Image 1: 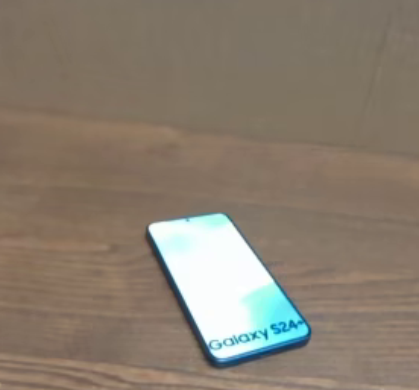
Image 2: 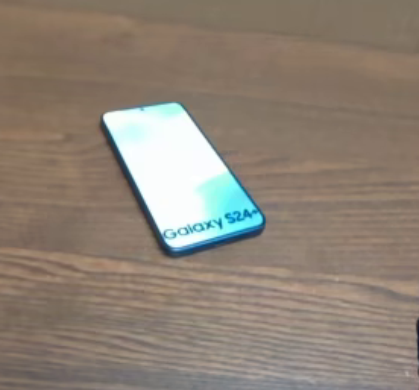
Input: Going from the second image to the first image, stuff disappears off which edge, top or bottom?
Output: bottom
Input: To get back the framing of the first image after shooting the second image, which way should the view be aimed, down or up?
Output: up
